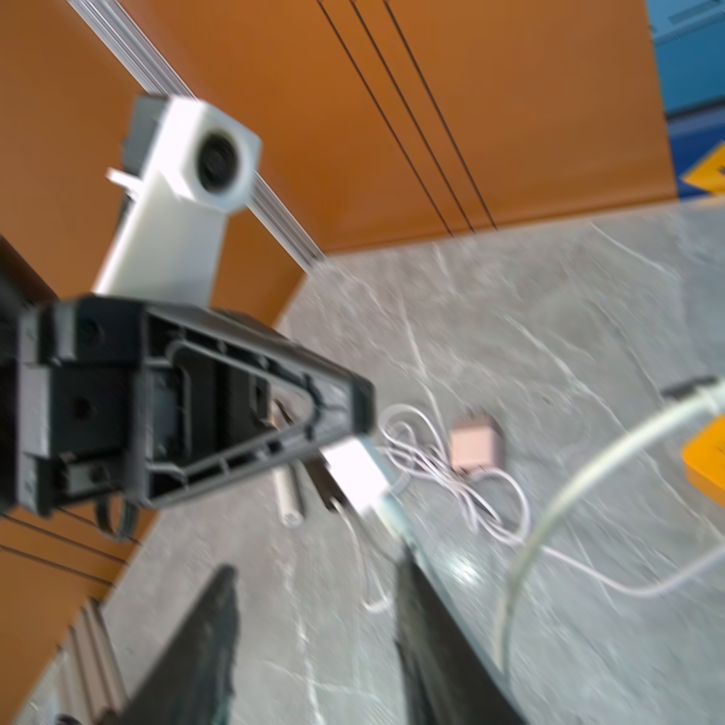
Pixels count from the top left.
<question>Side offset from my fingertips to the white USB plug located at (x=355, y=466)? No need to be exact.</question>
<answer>Right: 1 cm</answer>
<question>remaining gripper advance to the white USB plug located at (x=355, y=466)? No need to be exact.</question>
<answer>3 cm</answer>
